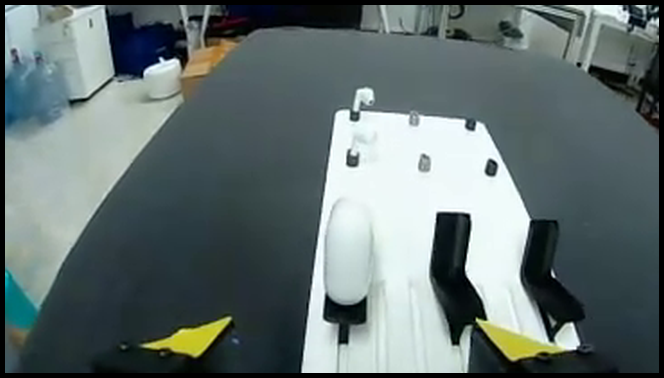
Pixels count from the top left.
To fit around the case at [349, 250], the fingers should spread 0.9 inches.
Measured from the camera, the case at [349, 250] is 6.7 inches away.
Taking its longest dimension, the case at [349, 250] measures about 2.0 inches.
